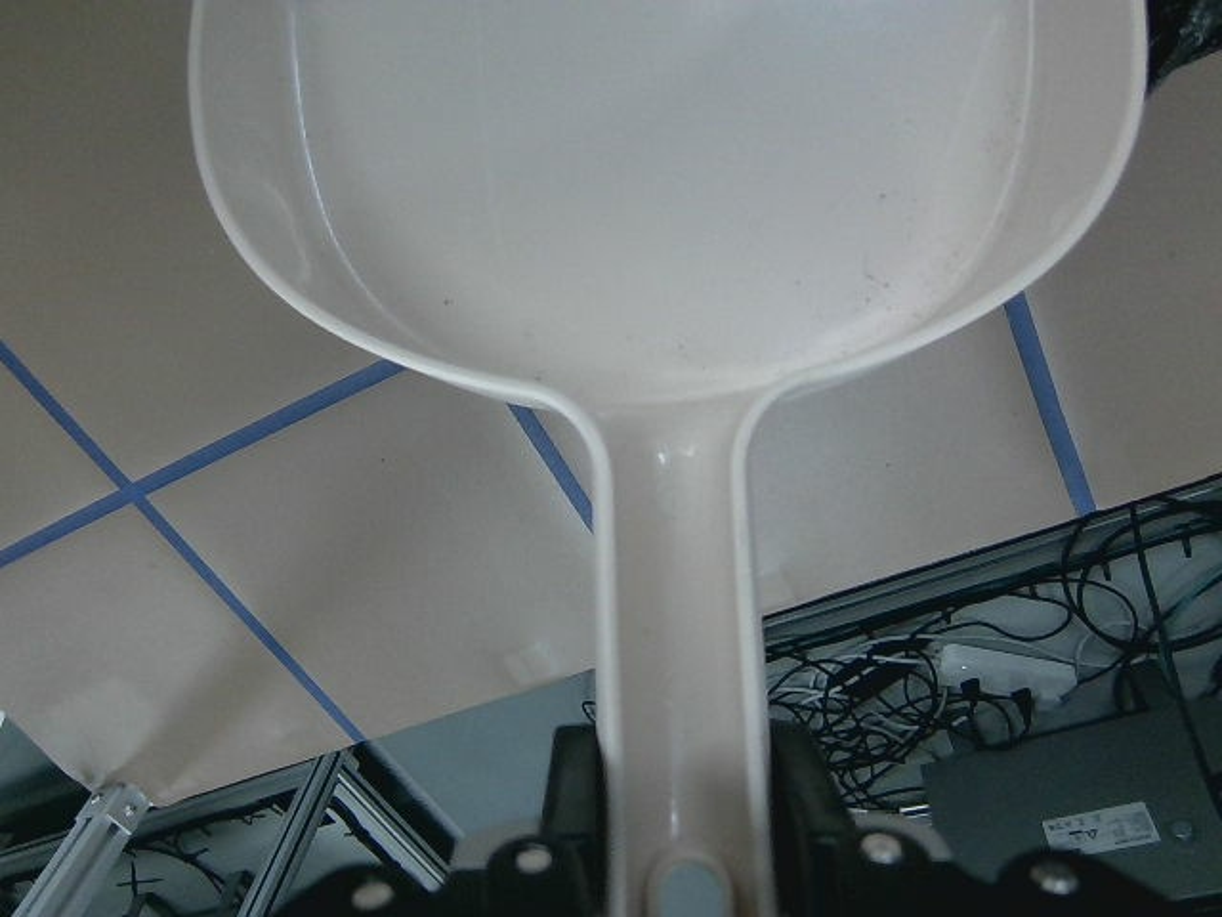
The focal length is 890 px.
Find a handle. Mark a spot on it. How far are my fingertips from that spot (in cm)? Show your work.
Where the fingertips would meet: pixel (680, 778), depth ≈ 16.0 cm
Handle: pixel (680, 648), depth ≈ 15.5 cm
Forward = object depth - fingertip depth = 15.5 - 16.0 = -0.5 cm
Right of the fingertips ≈ 0.0 cm
Down from the fingertips ≈ -2.4 cm
Straight-line distance = √(forward² + right² + down²) = √((-0.5)² + 0.0² + (-2.4)²) = 2.5 cm
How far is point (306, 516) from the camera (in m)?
0.58
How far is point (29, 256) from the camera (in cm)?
49.9
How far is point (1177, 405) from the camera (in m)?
0.46
